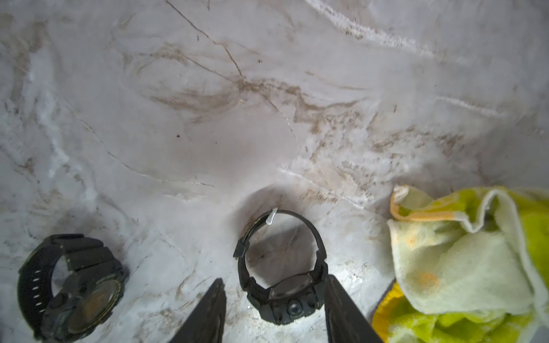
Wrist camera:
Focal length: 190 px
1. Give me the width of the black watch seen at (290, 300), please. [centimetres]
7.4
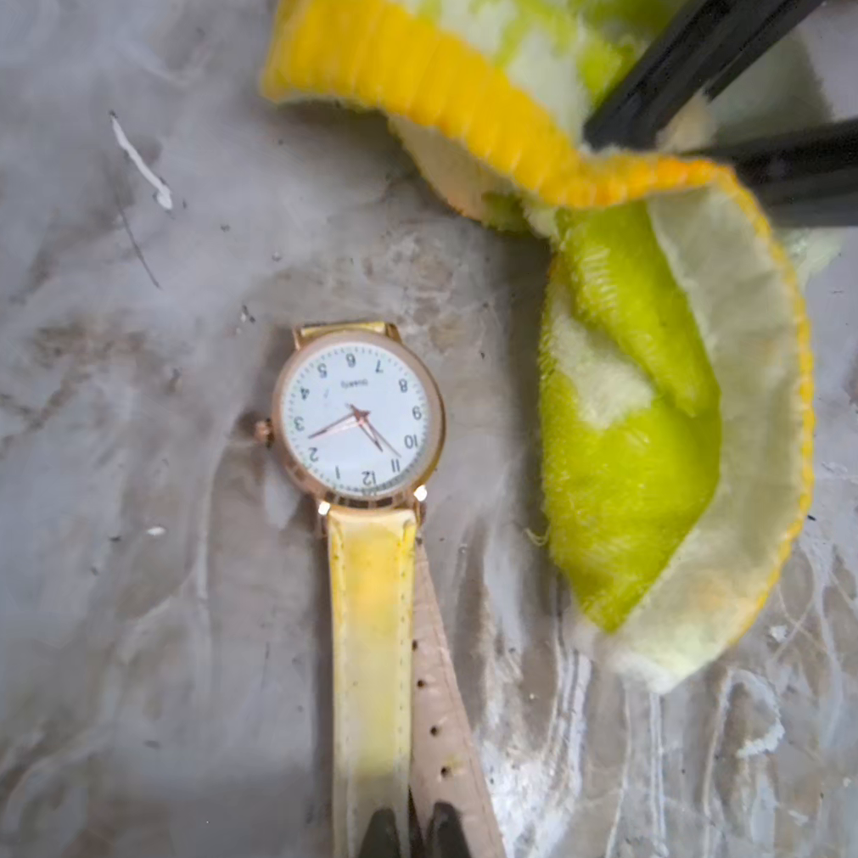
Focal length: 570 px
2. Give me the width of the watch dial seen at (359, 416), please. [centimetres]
2.6
